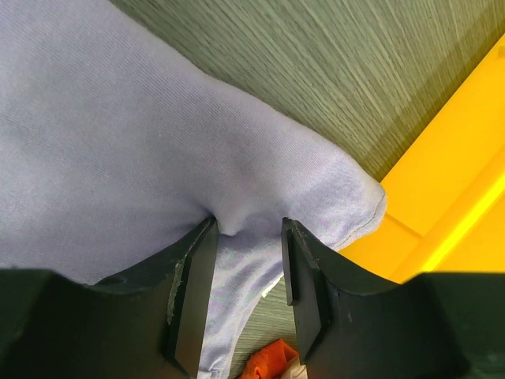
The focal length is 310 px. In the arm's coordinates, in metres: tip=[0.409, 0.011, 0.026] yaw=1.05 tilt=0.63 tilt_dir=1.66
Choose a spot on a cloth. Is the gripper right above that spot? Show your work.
Cloth: at (127, 146)
Going straight down, the gripper lands at: (247, 225)
Gap right in the picture: about -0.045 m
Gap up in the picture: about 0.049 m
Picture right, in the arm's axes = (cos(yaw), sin(yaw)) = (cos(1.05), sin(1.05)) = (0.498, 0.867)
Picture up, in the arm's axes = (-sin(yaw), cos(yaw)) = (-0.867, 0.498)
Move = gap right * picture right + gap up * picture up = -0.045 * (0.498, 0.867) + 0.049 * (-0.867, 0.498) = (-0.065, -0.015) m
Goal = tip + move = (0.409, 0.011) + (-0.065, -0.015) = (0.344, -0.004) m
Distance to move = sqrt((-0.065)^2 + (-0.015)^2) = 0.067 m
Lined up (within 0.02 m)? 0.067 >= 0.02, so no
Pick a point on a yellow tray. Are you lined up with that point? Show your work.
Yellow tray: at (444, 223)
Going straight down, the gripper lands at: (247, 225)
Gap right in the picture: about 0.095 m
Gap up in the picture: about -0.004 m
Picture right, in the arm's axes = (cos(yaw), sin(yaw)) = (cos(1.05), sin(1.05)) = (0.498, 0.867)
Picture up, in the arm's axes = (-sin(yaw), cos(yaw)) = (-0.867, 0.498)
Move = gap right * picture right + gap up * picture up = 0.095 * (0.498, 0.867) + (-0.004) * (-0.867, 0.498) = (0.051, 0.080) m
Goal = tip + move = (0.409, 0.011) + (0.051, 0.080) = (0.460, 0.091) m
Distance to move = sqrt(0.051^2 + 0.080^2) = 0.095 m
Lined up (within 0.02 m)? 0.095 >= 0.02, so no
